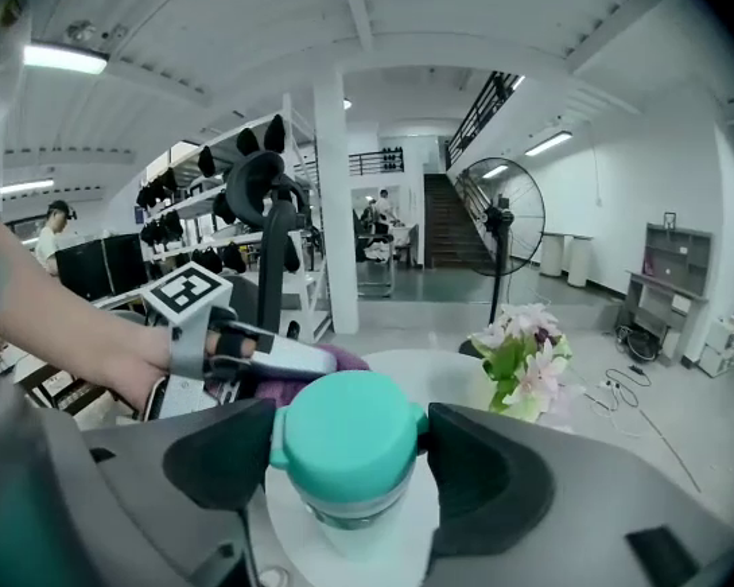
distance camera to pixel [519, 385] (m): 0.21
pixel [350, 292] depth (m): 1.93
distance camera to pixel [441, 338] (m): 1.80
measured distance pixel [441, 338] to pixel [519, 385] (m): 1.69
sensor-to-pixel [210, 280] distance (m): 0.16
pixel [385, 318] z distance from camera (m): 2.03
